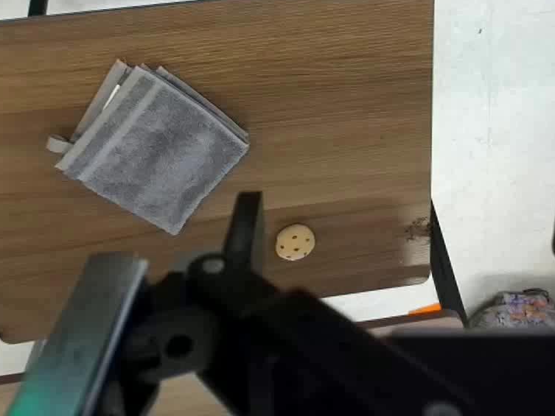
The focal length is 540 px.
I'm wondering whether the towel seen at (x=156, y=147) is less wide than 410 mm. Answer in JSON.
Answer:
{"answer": true}
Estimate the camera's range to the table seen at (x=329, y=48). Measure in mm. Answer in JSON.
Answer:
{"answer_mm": 650}
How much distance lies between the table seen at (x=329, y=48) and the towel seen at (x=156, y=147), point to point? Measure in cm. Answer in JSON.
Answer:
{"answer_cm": 24.3}
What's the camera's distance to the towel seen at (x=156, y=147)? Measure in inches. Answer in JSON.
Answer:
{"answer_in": 26.0}
